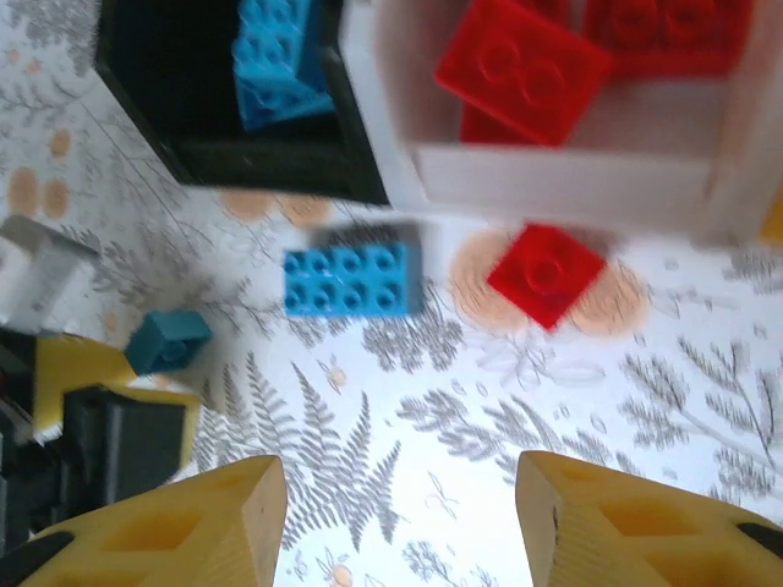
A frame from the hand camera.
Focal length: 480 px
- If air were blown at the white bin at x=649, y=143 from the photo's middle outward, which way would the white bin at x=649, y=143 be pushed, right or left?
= right
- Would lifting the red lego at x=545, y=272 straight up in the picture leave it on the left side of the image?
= no
